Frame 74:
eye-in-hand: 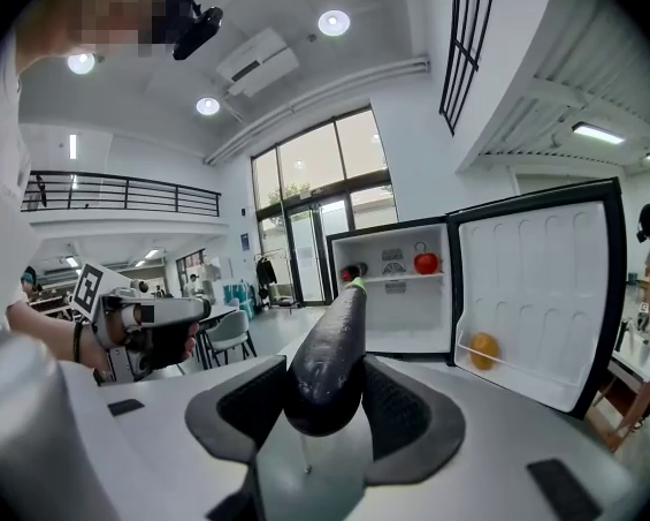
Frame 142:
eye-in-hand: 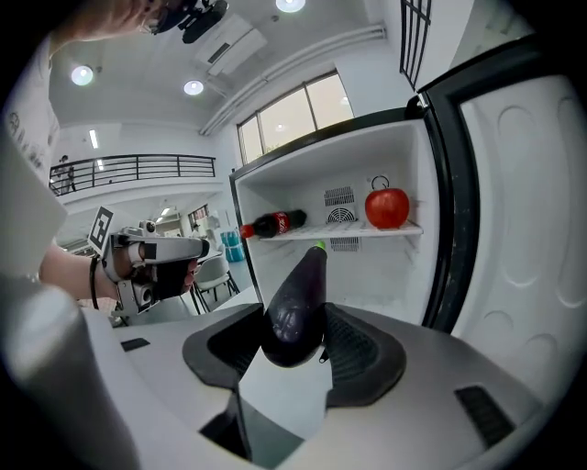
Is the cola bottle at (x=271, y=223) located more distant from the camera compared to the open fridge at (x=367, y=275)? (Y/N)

N

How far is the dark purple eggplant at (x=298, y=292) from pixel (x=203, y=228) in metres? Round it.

5.7 metres

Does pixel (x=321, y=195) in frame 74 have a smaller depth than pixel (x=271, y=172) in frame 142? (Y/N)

N

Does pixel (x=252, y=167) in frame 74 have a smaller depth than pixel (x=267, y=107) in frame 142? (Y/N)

N

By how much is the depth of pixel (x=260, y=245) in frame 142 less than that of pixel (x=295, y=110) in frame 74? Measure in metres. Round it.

3.0 metres

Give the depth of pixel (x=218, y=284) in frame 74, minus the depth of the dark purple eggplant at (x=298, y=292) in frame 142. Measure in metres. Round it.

4.2 metres

